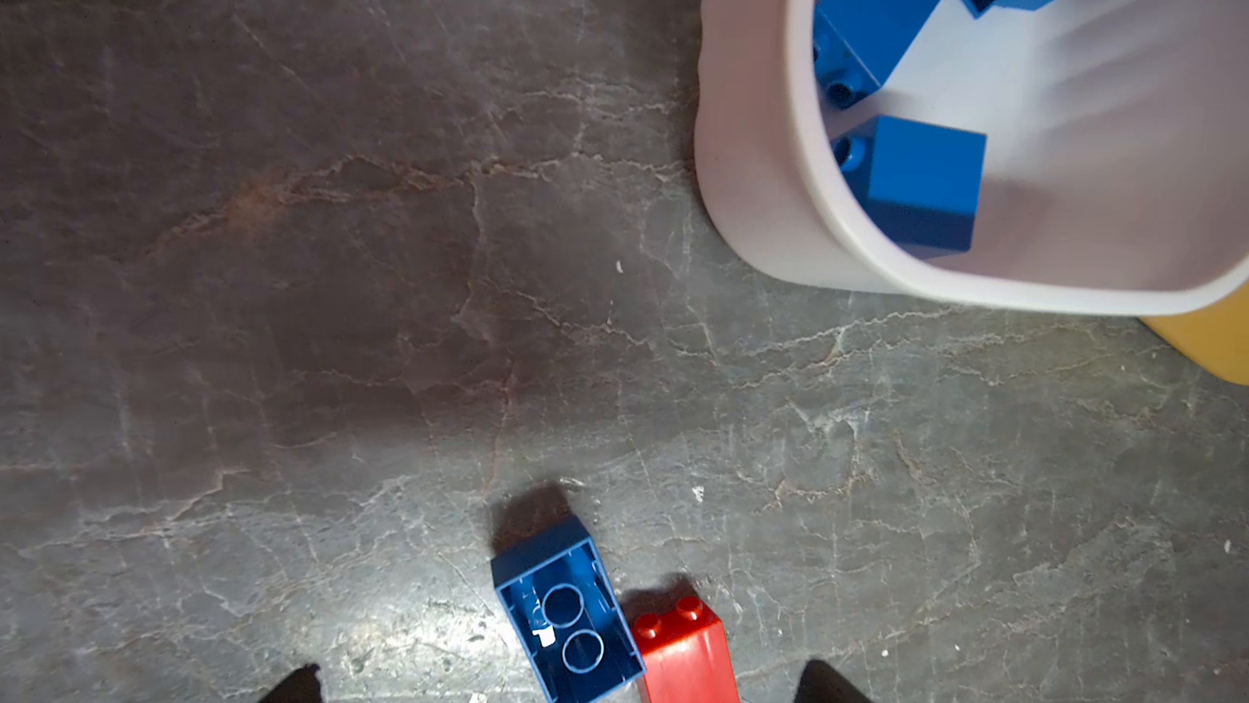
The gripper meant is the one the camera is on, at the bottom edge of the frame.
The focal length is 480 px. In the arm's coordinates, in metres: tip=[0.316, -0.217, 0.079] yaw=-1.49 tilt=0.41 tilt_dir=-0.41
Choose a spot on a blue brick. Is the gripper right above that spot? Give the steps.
Blue brick: pixel (553, 585)
Spot straight below the gripper: (519, 578)
Gap right in the image ≈ 0.011 m
Gap up in the image ≈ -0.003 m
Image right, in the arm's axes = (cos(yaw), sin(yaw)) = (cos(-1.49), sin(-1.49)) = (0.081, -0.997)
Image up, in the arm's axes = (-sin(yaw), cos(yaw)) = (0.997, 0.081)
Move = gap right · image right + gap up · image up = 0.011 · (0.081, -0.997) + (-0.003) · (0.997, 0.081) = (-0.002, -0.011) m
New position = tip + move = (0.316, -0.217) + (-0.002, -0.011) = (0.314, -0.228) m
Distance to move = √((-0.002)² + (-0.011)²) = 0.011 m
Lined up (within 0.02 m)? 0.011 < 0.02, so yes
